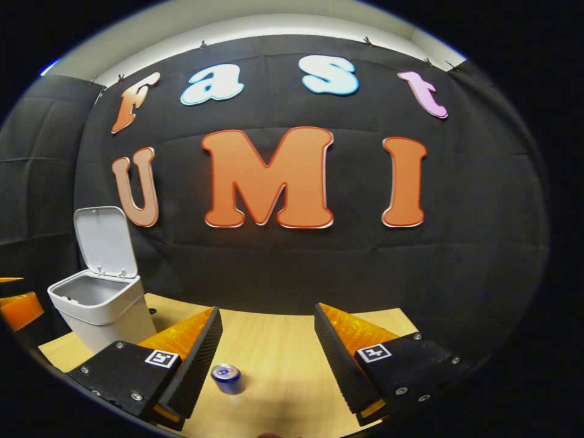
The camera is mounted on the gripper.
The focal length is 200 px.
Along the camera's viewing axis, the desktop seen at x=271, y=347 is 442 mm out.
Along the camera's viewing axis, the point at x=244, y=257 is 562 mm out.
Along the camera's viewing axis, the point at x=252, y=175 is 505 mm out.
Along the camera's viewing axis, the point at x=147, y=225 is 555 mm out.
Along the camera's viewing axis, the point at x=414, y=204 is 504 mm out.
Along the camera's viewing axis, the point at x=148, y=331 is 290 mm out.
